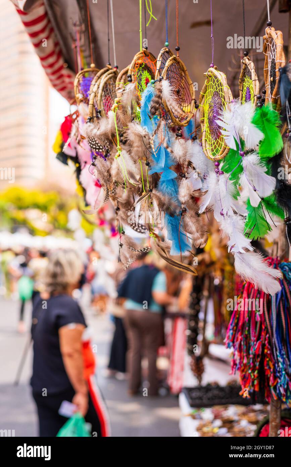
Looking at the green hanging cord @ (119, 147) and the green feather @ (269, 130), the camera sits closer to the green feather.
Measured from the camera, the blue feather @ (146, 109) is 694 millimeters away.
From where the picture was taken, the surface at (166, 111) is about 705 millimeters away.
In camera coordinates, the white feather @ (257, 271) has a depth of 684 millimeters.
